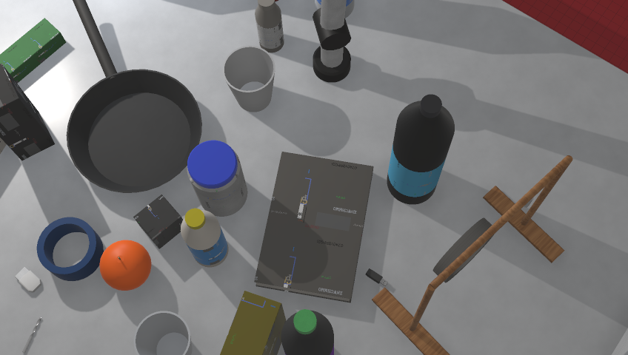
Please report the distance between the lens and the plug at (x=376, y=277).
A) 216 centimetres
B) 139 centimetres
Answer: B) 139 centimetres
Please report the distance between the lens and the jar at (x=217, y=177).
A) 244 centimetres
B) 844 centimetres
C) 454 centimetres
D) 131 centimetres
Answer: D) 131 centimetres
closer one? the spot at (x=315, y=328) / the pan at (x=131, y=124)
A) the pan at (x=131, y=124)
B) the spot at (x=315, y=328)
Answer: B) the spot at (x=315, y=328)
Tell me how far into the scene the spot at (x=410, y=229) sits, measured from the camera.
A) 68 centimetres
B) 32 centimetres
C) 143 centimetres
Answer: C) 143 centimetres
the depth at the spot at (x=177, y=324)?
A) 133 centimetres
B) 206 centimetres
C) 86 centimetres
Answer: A) 133 centimetres
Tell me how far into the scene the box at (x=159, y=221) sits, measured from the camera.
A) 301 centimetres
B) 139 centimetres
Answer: B) 139 centimetres
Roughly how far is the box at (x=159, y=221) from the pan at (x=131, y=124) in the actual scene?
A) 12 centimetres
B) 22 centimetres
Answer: B) 22 centimetres
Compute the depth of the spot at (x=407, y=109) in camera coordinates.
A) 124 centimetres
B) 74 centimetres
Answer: A) 124 centimetres
